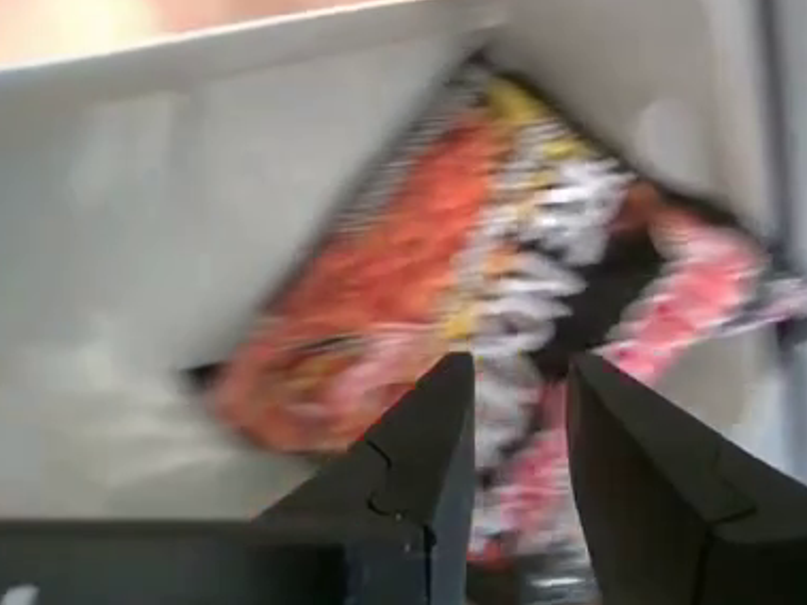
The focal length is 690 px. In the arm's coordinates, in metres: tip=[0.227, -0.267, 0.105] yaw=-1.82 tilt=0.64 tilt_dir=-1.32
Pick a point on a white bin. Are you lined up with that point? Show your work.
White bin: pixel (45, 220)
Going straight down, the gripper lands at: (333, 322)
Offset right in the image ≈ -0.060 m
Offset up in the image ≈ 0.025 m
Image right, in the arm's axes = (cos(yaw), sin(yaw)) = (cos(-1.82), sin(-1.82)) = (-0.247, -0.969)
Image up, in the arm's axes = (-sin(yaw), cos(yaw)) = (0.969, -0.247)
Move = offset right × image right + offset up × image up = -0.060 × (-0.247, -0.969) + 0.025 × (0.969, -0.247) = (0.039, 0.052) m
New position = tip + move = (0.227, -0.267) + (0.039, 0.052) = (0.266, -0.215) m
Distance to move = √(0.039² + 0.052²) = 0.065 m
Lined up (within 0.02 m)? 0.065 ≥ 0.02, so no
